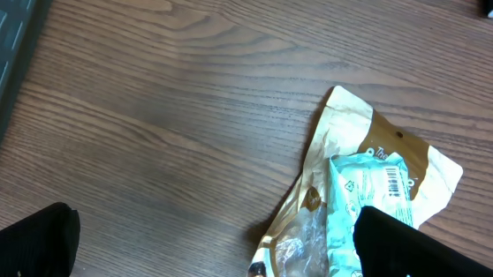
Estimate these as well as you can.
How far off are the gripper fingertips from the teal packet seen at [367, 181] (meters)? 0.195
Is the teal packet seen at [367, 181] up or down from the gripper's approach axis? down
